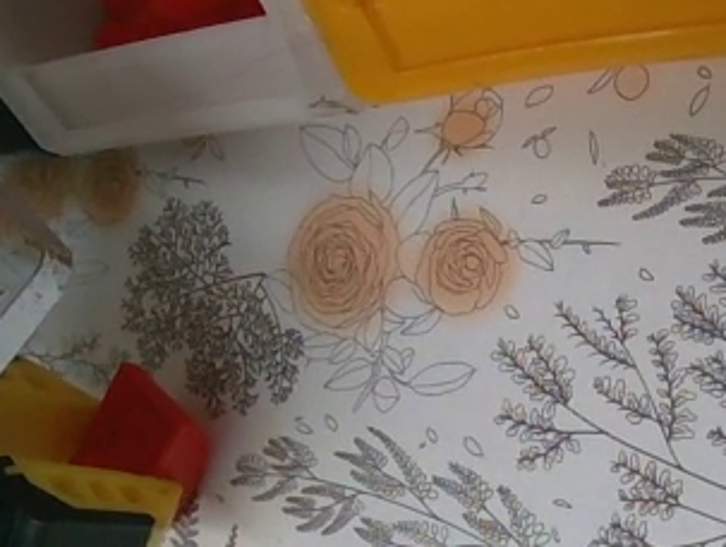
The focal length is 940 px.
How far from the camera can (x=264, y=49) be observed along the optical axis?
9.64 inches

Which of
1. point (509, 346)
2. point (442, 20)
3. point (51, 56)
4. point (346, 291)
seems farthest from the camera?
point (51, 56)

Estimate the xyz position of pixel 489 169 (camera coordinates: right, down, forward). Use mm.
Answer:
(34, -28, 252)

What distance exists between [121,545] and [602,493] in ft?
0.40

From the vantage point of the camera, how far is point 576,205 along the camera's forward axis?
0.769ft

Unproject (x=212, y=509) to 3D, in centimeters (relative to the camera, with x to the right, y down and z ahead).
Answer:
(-4.6, 7.4, 29.8)

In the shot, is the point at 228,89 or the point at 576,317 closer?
the point at 576,317

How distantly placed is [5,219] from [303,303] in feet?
0.33

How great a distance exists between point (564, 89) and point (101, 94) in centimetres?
13.2

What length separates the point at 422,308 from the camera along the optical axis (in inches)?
10.21

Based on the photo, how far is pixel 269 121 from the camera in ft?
0.85

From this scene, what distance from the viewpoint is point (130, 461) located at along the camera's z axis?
0.29 metres

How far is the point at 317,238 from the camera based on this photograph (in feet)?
0.94

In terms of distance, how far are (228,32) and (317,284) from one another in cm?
7.5

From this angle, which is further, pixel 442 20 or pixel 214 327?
pixel 214 327

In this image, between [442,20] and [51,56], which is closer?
[442,20]

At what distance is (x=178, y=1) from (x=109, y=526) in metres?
0.15

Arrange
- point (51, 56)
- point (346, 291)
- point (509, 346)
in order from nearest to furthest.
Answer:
point (509, 346) < point (346, 291) < point (51, 56)

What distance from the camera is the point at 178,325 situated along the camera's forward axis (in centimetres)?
31.6

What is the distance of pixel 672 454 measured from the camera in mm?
211

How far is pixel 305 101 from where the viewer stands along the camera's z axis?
0.810ft

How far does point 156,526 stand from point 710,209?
0.17 meters

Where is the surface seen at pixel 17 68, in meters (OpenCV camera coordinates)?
(-0.098, -0.059, 0.295)
